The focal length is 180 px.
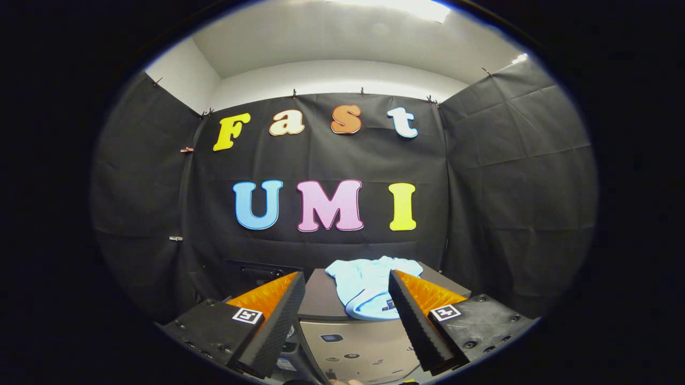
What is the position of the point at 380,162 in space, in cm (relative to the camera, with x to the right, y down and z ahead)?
(20.1, -25.4, 100.4)

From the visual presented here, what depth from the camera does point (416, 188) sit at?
0.989 meters

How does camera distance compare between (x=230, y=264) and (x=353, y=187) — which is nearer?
(x=230, y=264)

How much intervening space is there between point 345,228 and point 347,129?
2.277 ft

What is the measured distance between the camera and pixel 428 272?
0.405 metres

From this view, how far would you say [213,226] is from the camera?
34.34 inches

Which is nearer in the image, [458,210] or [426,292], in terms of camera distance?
[426,292]

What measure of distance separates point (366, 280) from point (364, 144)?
0.878 meters

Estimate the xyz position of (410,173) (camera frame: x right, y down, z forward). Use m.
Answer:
(0.387, -0.182, 1.003)

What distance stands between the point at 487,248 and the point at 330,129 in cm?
121.3

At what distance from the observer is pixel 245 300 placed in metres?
0.080

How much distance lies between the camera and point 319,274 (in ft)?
1.627

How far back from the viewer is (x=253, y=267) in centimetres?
56.0

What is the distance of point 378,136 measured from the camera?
40.67 inches

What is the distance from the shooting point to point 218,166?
0.943m

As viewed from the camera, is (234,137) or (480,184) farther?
(234,137)

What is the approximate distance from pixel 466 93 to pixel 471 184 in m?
0.770

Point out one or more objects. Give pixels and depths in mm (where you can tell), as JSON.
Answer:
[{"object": "flat dark lid", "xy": [321, 296], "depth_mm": 327}, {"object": "grey boxy washing machine", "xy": [350, 343]}, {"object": "pale ceiling", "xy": [332, 48]}]
